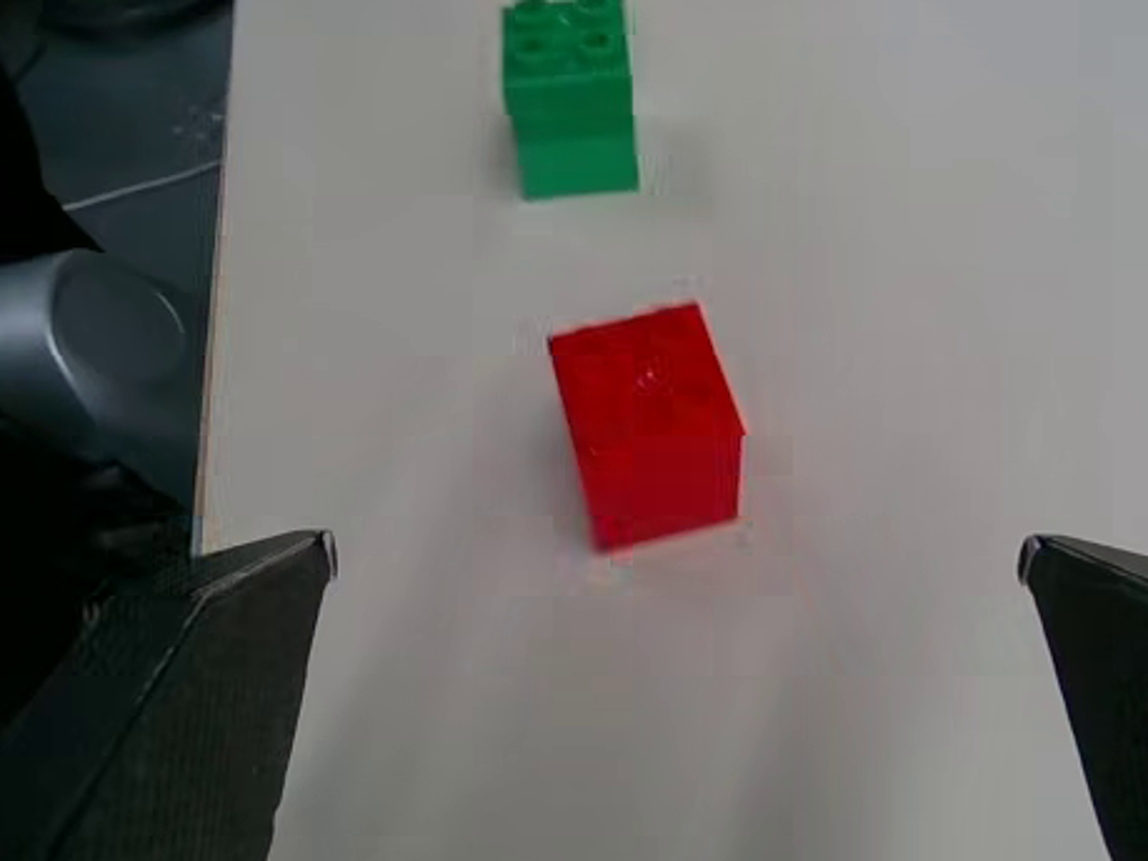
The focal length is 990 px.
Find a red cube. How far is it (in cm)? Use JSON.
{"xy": [651, 414], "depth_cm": 16.8}
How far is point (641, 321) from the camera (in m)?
0.177
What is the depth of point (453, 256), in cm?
25.0
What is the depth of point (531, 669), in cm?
19.0
